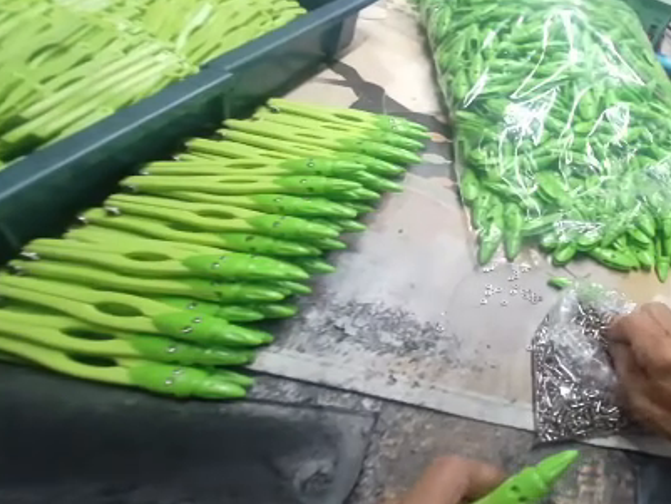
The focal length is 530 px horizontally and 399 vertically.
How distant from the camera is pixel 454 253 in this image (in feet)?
1.23

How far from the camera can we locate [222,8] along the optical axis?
1.461 feet

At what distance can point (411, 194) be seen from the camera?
411 millimetres

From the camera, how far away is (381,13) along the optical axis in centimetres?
56.5

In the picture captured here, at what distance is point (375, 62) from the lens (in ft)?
1.68

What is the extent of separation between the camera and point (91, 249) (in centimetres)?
33.9

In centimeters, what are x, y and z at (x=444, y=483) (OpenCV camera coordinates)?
(3.9, 11.1, 21.5)

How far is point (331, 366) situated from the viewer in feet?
1.08

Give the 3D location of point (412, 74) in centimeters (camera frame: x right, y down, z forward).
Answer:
(5.8, -22.0, 50.3)

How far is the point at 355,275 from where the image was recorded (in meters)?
0.37

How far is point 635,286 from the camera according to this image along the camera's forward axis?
0.36m
